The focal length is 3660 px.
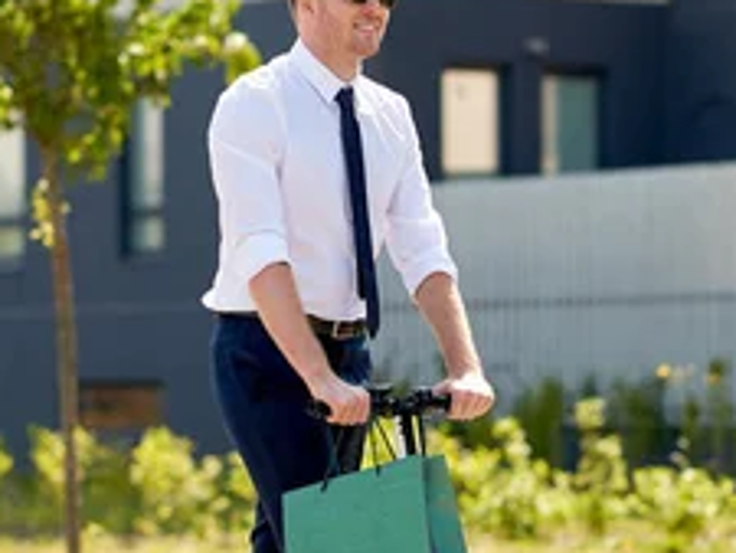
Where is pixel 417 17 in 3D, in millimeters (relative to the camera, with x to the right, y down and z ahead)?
(449, -2361, 33497)

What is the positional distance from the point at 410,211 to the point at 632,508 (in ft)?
46.5

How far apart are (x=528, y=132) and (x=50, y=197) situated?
1555 centimetres

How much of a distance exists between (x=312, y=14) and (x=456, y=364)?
879mm

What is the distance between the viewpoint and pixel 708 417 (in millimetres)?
28937

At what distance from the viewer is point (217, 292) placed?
857 centimetres

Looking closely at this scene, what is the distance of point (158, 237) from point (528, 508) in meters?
12.8

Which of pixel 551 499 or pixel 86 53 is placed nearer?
pixel 86 53

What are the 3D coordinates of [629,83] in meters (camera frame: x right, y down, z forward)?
(2.50, -1.85, 34.95)

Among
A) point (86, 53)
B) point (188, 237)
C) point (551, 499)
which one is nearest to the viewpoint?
point (86, 53)

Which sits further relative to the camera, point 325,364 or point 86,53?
point 86,53

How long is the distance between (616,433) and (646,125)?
256 inches

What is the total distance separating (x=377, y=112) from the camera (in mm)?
8647

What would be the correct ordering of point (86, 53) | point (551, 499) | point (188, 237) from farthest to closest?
1. point (188, 237)
2. point (551, 499)
3. point (86, 53)

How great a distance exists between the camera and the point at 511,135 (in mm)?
34320

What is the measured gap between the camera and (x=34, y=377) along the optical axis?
36533mm

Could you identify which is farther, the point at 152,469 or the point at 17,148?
the point at 17,148

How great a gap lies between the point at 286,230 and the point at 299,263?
0.29 feet

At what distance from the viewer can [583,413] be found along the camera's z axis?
24373mm

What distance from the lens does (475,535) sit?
76.1ft

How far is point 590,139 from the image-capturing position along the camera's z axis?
1380 inches

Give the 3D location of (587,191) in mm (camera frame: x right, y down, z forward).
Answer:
(1872, -727, 31224)

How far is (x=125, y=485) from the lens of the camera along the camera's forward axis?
27.3 meters
